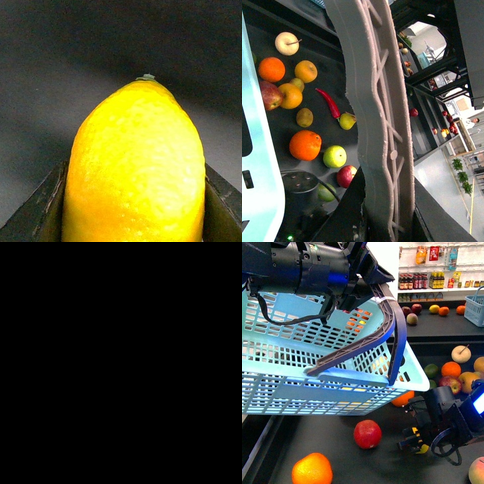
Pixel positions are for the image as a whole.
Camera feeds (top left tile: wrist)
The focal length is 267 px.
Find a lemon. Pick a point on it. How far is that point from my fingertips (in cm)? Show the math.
Where the fingertips would meet: at (127, 170), depth ≈ 10.0 cm
Lemon: at (133, 174), depth ≈ 7.2 cm
Forward = object depth - fingertip depth = 7.2 - 10.0 = -2.8 cm
Right of the fingertips ≈ 0.0 cm
Down from the fingertips ≈ -0.5 cm
Straight-line distance = √(forward² + right² + down²) = √((-2.8)² + 0.0² + (-0.5)²) = 2.8 cm
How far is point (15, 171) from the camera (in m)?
0.151
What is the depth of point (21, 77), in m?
0.163
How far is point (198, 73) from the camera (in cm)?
16.9
